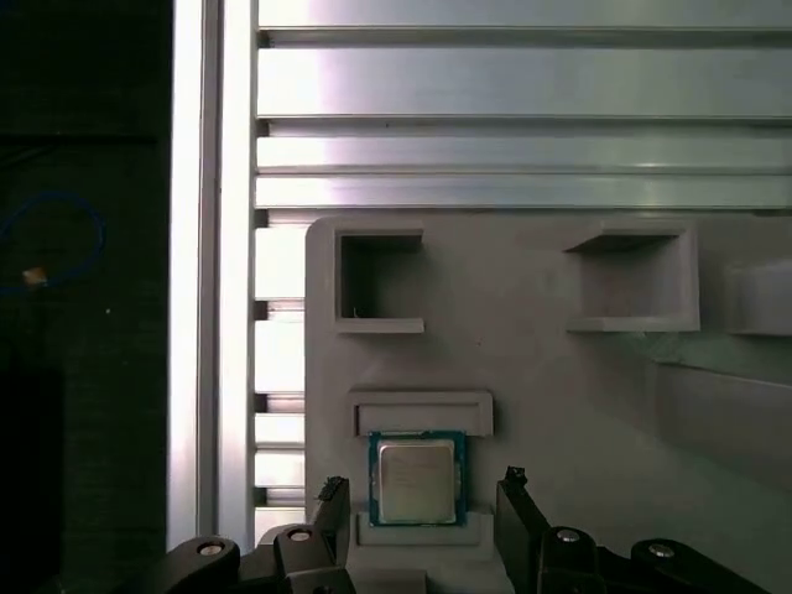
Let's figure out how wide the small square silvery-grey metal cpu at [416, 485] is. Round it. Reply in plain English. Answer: I'd estimate 4 centimeters.
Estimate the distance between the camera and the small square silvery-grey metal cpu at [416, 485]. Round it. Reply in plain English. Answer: Estimated at 19 centimeters.
